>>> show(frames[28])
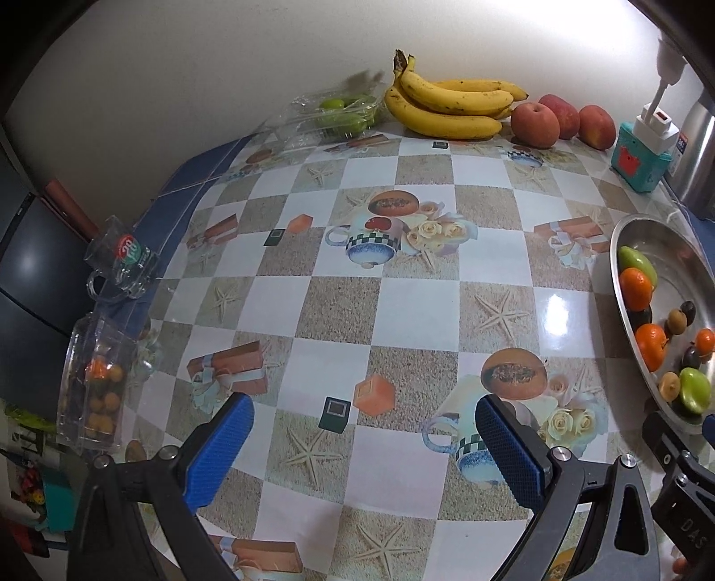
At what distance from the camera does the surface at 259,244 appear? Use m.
Approximately 0.294 m
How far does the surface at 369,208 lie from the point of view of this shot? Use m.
Approximately 0.279 m
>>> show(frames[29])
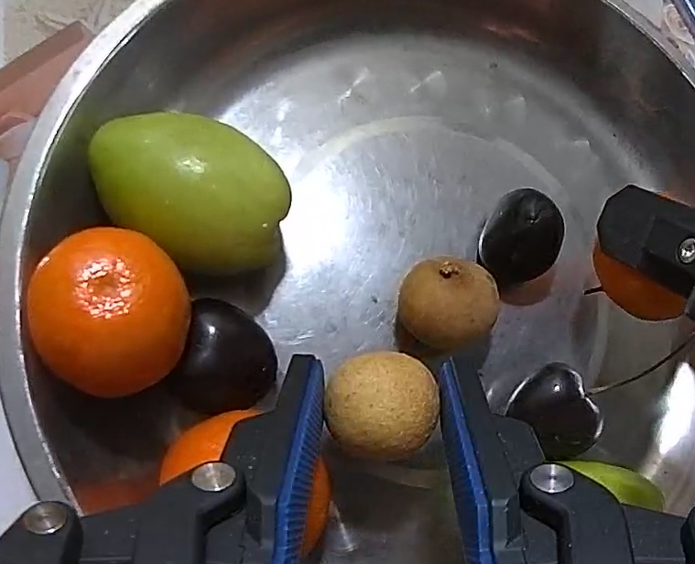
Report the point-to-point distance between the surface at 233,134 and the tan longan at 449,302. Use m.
Approximately 0.070 m
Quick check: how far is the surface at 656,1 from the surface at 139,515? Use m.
Approximately 0.284 m
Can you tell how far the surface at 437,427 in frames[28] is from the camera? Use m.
Approximately 0.174 m
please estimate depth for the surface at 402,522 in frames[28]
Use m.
Approximately 0.149 m
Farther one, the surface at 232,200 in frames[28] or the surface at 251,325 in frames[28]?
The surface at 232,200 in frames[28]
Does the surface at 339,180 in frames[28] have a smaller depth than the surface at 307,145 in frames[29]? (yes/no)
No
